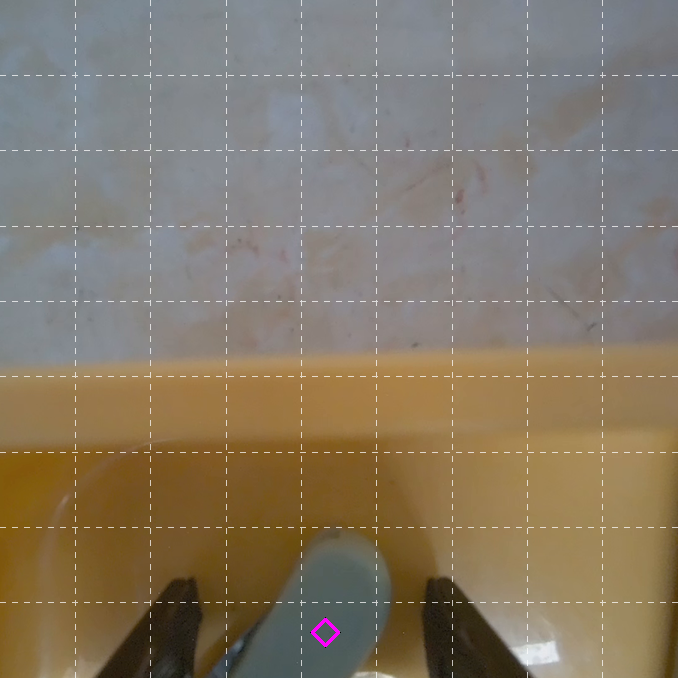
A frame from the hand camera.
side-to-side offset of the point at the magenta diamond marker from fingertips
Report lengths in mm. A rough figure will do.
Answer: right 7mm
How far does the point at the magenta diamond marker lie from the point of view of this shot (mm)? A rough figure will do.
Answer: 81mm
